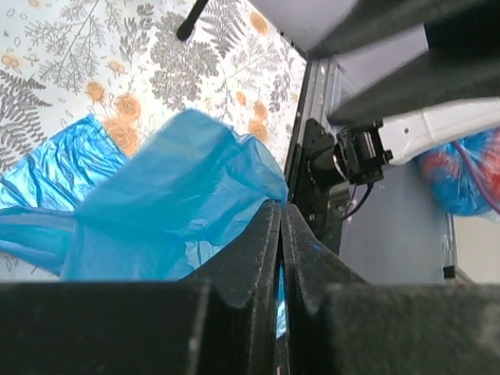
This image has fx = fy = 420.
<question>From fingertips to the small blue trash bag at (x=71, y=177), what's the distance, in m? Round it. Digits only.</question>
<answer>0.31</answer>
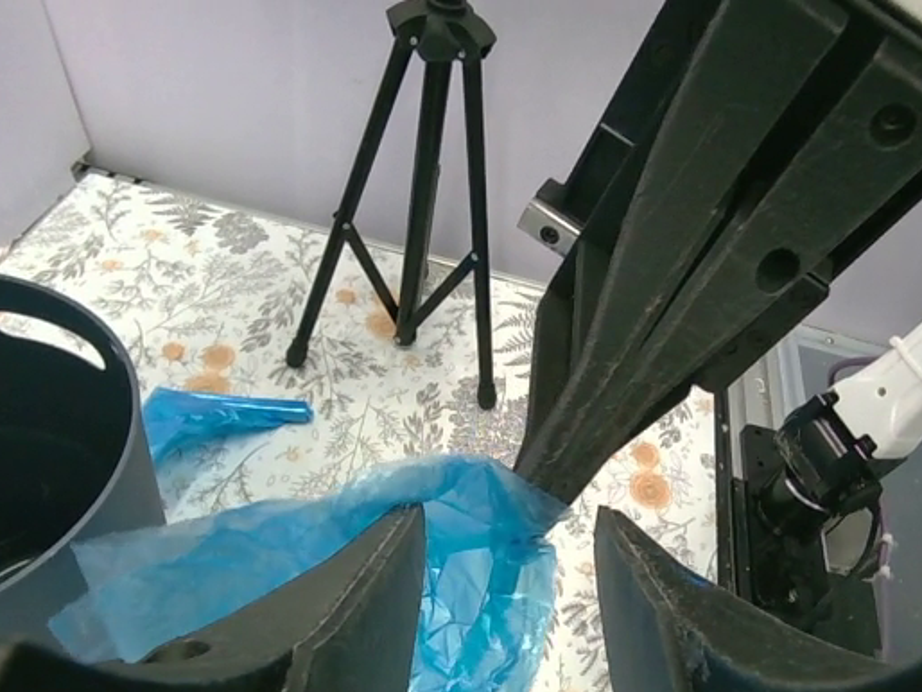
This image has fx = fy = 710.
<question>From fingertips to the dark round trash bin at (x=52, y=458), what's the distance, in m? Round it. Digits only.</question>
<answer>0.40</answer>
